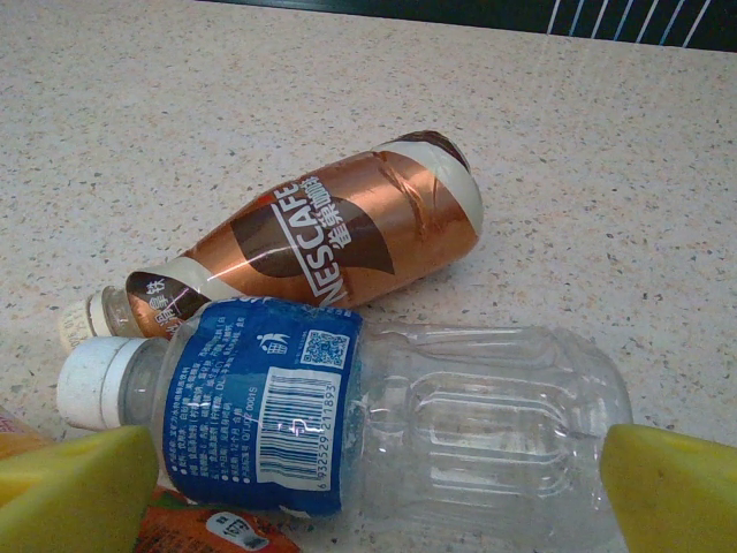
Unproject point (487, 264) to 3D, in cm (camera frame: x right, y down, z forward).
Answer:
(5.8, -0.8, 22.2)

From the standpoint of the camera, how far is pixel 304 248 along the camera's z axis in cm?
16.0

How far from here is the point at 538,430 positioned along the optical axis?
0.111m

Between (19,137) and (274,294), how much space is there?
244 mm

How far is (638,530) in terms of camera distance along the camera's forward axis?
82 millimetres

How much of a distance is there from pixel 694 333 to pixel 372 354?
0.526ft

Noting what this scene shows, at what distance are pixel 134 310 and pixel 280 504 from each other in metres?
0.090

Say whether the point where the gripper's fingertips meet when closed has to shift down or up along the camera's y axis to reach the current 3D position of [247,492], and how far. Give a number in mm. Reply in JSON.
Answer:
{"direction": "down", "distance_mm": 19}

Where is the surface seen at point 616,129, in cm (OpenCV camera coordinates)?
(16.4, -10.1, 29.7)

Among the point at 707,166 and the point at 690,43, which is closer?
the point at 707,166

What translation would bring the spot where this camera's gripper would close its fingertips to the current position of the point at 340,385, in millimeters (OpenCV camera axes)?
(-9, -8, 20)

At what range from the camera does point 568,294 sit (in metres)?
0.211

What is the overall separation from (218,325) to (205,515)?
1.92 inches

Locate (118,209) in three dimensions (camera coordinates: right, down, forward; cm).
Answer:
(-13.7, -3.9, 24.3)

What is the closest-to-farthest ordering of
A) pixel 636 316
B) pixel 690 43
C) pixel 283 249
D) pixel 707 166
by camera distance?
1. pixel 283 249
2. pixel 636 316
3. pixel 707 166
4. pixel 690 43

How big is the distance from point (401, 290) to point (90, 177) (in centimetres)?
19.4

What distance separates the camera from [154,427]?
4.68 inches

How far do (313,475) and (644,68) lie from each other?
1.293 feet

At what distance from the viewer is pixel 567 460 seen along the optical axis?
110mm

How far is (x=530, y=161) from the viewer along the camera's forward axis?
273mm

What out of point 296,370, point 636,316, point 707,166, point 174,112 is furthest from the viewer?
point 174,112

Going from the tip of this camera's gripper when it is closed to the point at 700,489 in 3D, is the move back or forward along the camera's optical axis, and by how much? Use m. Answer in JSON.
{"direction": "back", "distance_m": 0.026}

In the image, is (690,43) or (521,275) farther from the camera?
(690,43)

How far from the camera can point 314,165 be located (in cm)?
26.8

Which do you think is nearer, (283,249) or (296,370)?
(296,370)

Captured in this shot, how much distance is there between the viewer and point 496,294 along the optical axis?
0.210 meters

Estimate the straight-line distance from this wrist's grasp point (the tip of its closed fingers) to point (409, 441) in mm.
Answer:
23
